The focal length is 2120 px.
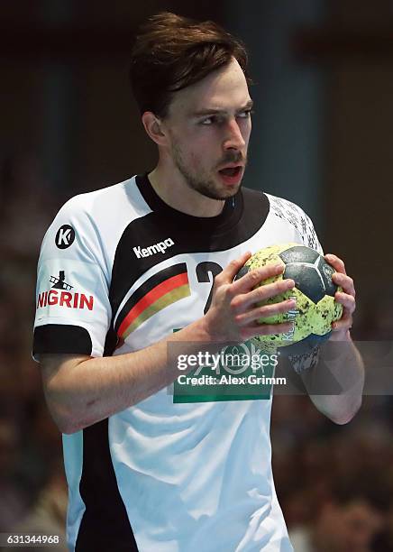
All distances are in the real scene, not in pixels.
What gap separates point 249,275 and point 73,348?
0.67 metres

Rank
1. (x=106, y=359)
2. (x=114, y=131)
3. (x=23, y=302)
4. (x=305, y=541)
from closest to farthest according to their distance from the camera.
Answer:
1. (x=106, y=359)
2. (x=305, y=541)
3. (x=23, y=302)
4. (x=114, y=131)

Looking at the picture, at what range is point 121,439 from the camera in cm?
573

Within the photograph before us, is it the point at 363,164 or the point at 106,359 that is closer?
the point at 106,359

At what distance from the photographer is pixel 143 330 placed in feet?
18.7

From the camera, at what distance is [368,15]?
1495cm

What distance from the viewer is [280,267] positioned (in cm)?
511

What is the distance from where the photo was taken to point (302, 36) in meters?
14.5

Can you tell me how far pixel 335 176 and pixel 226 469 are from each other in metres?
9.27

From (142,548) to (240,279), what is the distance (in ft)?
3.18

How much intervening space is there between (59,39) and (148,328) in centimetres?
917

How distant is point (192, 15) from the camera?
1435 centimetres

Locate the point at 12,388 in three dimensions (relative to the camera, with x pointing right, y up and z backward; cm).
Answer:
(-96, -59, -1108)

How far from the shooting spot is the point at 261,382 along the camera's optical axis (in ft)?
19.4

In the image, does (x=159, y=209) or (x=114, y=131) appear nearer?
(x=159, y=209)

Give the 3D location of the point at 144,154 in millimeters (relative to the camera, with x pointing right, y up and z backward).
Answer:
(-363, 848, -14836)

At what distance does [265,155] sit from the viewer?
47.2 feet

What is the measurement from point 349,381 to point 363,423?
4153mm

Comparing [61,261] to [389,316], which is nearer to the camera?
[61,261]

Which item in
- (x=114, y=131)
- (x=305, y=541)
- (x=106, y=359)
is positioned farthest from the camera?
(x=114, y=131)

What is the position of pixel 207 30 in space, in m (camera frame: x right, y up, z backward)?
(0.03, 0.69, -5.98)

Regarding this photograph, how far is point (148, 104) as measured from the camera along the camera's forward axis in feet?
20.2

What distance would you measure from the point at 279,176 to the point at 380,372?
23.8 feet
